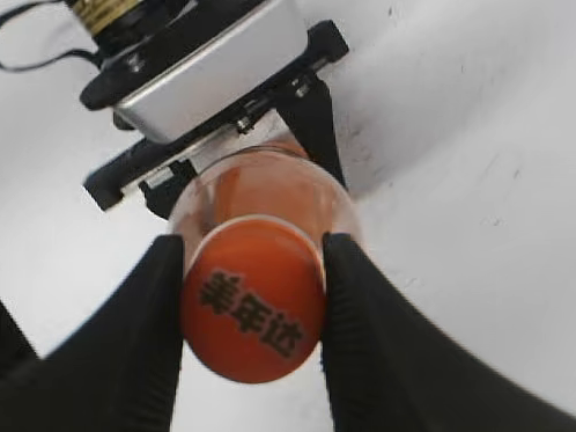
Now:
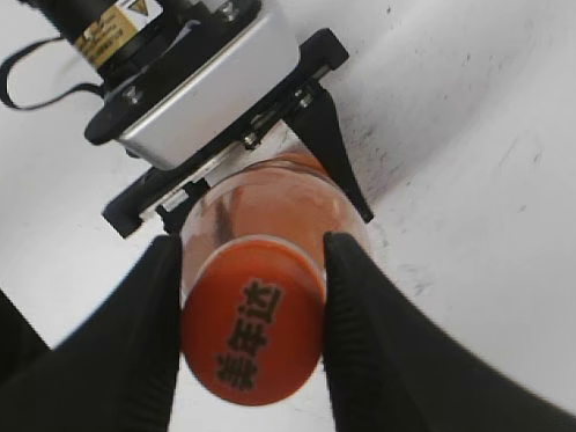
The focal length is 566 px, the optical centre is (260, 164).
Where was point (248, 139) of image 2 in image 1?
[241, 123]
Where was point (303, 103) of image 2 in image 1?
[299, 93]
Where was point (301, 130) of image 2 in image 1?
[292, 120]
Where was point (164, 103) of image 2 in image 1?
[167, 74]
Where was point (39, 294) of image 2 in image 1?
[8, 261]
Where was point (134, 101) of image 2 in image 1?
[136, 69]
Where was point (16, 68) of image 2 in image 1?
[6, 28]
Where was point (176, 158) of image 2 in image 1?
[173, 131]
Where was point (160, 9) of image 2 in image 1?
out of view
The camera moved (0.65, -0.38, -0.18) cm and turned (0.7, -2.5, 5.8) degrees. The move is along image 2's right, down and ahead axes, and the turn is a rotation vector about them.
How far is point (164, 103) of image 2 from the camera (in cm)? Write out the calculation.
Match in image 1: (167, 74)
Lens distortion: small
With the camera's turn undone = (167, 74) rotated by (-0.7, 2.5, -5.8) degrees = (184, 90)
Shift in x = 184 - 164 = 20 px
Pixels from centre = 184 - 260 = -76 px
Depth = (focal length * move right - pixels from centre * move ahead) / shift = (566 * 0.65 - (-76) * (-0.18)) / 20 = (367.9 - 13.68) / 20 = 354.22 / 20 = 17.7 cm
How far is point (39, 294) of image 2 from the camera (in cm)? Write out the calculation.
Match in image 1: (8, 261)
Lens distortion: small
With the camera's turn undone = (8, 261) rotated by (-0.7, 2.5, -5.8) degrees = (48, 290)
Shift in x = 48 - 39 = 9 px, too small to triangulate
Depth by eye: about 36.4 cm
